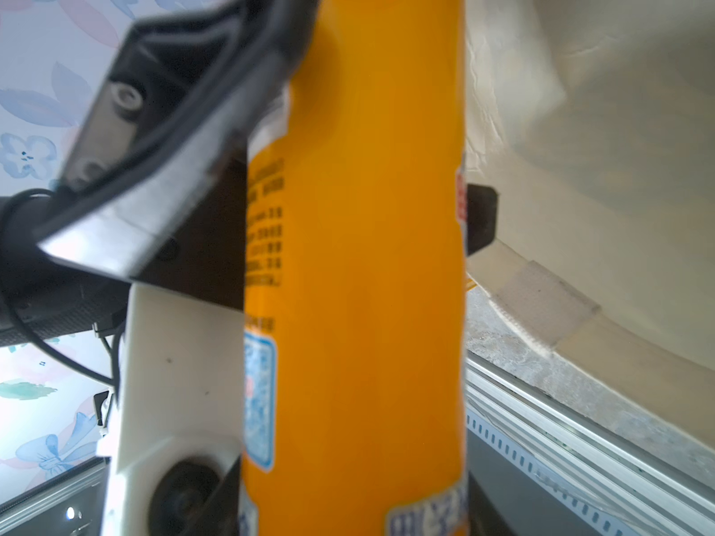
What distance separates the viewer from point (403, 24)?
0.198 feet

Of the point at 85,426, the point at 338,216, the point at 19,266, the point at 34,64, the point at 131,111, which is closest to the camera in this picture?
the point at 338,216

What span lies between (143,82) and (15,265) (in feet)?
0.334

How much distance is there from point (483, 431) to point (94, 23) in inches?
36.04

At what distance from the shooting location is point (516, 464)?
17.44 inches

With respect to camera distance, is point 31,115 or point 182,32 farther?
point 31,115

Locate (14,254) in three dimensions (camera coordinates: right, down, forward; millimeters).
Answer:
(-140, -5, 122)

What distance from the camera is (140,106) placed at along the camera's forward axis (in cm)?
8.4

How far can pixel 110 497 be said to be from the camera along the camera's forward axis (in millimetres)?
78

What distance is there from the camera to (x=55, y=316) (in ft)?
0.446

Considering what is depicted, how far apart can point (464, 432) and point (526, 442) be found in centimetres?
45.4

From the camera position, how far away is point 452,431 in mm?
66

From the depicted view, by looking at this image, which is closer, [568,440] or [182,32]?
[182,32]

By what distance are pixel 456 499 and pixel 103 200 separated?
0.094m

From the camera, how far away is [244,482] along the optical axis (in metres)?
0.066

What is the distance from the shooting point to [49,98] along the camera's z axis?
49.9 cm

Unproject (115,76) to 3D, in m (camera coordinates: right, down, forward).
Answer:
(-0.066, -0.049, 0.082)
